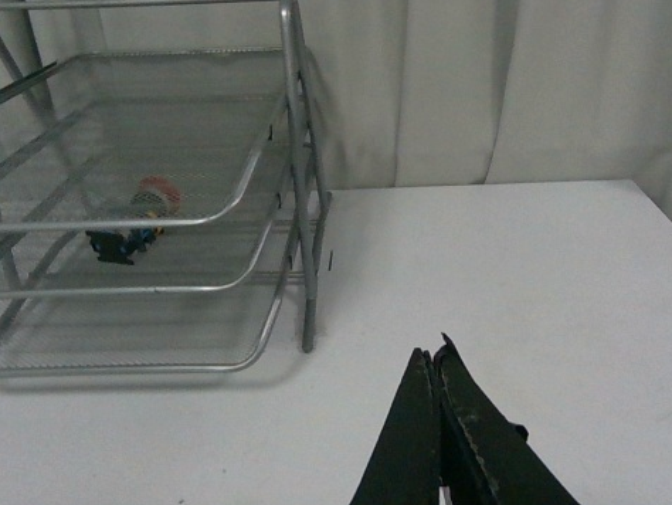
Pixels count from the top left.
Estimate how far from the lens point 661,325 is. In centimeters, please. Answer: Roughly 47.7 cm
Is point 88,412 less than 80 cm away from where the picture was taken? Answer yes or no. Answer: Yes
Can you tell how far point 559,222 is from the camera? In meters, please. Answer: Roughly 0.622 m
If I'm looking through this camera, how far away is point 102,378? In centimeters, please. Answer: Roughly 46.2 cm
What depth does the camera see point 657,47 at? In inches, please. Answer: Roughly 23.0 in
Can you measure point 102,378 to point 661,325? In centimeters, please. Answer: Roughly 47.0 cm
